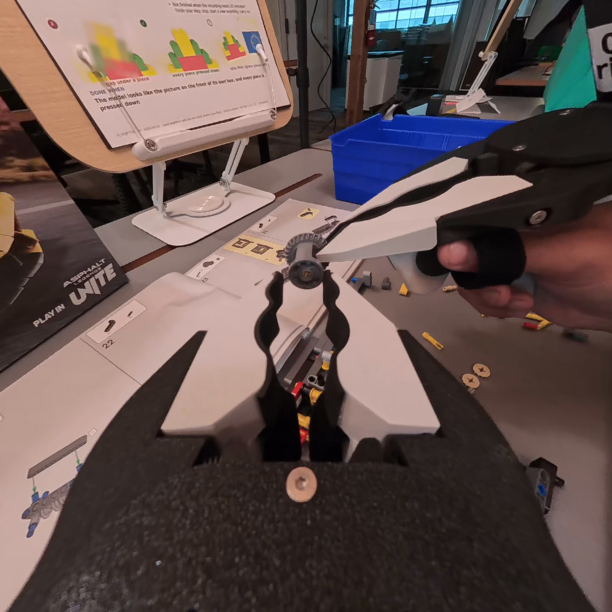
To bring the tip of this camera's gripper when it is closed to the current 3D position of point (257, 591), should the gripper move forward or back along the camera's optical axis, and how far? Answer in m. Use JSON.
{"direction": "back", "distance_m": 0.115}

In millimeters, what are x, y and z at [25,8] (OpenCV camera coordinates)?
(-247, -262, 226)

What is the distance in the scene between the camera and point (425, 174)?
15.5 cm

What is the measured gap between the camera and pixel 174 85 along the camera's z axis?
1.005 ft

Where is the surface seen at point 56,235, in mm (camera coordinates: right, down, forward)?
(-246, -70, 254)

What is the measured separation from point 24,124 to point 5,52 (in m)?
1.49

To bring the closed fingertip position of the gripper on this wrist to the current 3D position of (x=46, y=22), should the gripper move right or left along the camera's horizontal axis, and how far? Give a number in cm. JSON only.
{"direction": "left", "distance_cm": 23.8}

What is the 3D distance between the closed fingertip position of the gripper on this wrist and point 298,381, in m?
0.10

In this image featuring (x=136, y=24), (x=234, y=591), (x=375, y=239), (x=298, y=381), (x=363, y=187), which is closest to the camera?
(x=234, y=591)

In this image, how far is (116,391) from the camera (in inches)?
8.52

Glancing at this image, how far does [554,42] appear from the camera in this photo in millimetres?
2874

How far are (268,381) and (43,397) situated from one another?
25.5 centimetres

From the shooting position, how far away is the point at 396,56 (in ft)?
13.63

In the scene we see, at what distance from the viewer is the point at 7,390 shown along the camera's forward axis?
216 millimetres

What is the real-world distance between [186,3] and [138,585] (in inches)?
19.63

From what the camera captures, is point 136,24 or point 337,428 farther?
point 136,24

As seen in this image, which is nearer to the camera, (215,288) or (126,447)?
(126,447)

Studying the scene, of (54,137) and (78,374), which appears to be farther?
(54,137)

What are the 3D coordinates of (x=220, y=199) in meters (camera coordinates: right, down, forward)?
(-0.160, -0.199, 0.478)

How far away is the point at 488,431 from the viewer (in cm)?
6.3

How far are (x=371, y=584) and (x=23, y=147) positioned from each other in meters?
0.36

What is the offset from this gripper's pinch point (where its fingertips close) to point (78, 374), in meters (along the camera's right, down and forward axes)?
(-0.201, 0.075, 0.074)

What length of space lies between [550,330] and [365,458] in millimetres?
297

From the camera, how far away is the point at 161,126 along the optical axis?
30.1cm

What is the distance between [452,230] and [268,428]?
0.17 m

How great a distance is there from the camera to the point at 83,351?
242mm

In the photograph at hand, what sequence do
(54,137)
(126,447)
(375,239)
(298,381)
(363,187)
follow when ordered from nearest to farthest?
1. (126,447)
2. (375,239)
3. (298,381)
4. (54,137)
5. (363,187)
